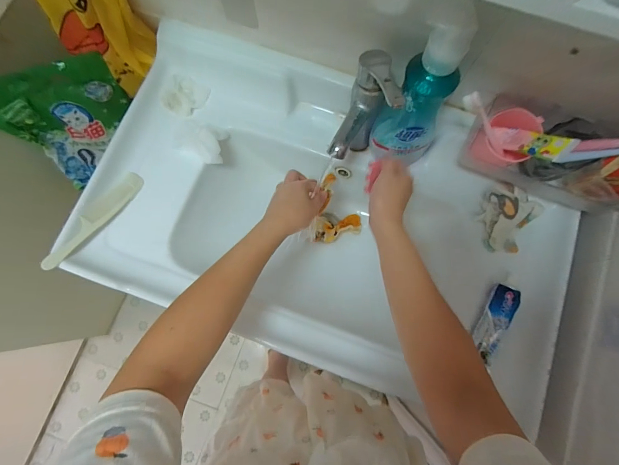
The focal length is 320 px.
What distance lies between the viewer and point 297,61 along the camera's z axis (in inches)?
22.56

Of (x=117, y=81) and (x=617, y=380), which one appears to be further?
(x=117, y=81)

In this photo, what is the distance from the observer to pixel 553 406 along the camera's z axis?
476mm

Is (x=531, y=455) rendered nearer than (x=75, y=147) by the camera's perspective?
Yes

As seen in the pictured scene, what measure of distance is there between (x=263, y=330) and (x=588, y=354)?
482 mm

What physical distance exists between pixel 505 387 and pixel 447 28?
50.6 cm

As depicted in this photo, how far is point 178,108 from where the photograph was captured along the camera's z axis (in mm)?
613

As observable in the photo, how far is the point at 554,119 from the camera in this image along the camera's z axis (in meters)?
0.478

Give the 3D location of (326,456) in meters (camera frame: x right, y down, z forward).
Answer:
(0.017, 0.231, 0.330)

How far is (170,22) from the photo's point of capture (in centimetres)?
57.8

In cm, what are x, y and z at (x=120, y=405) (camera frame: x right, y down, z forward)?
(-15.2, 13.8, 25.7)

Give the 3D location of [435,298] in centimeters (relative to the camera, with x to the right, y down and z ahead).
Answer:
(15.2, 8.0, 38.9)

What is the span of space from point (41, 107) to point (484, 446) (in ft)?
2.953

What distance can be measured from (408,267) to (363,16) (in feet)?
1.160

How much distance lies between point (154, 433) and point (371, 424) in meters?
0.371

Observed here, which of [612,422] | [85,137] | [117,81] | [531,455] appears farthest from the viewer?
[85,137]

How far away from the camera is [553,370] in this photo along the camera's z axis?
49.2 centimetres

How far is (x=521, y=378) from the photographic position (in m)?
0.492

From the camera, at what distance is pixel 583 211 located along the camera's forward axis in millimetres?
534

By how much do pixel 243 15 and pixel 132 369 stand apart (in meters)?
0.528

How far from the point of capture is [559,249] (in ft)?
1.761

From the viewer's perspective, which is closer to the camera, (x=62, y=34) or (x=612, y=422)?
(x=612, y=422)

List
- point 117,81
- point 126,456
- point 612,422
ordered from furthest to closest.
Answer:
1. point 117,81
2. point 612,422
3. point 126,456
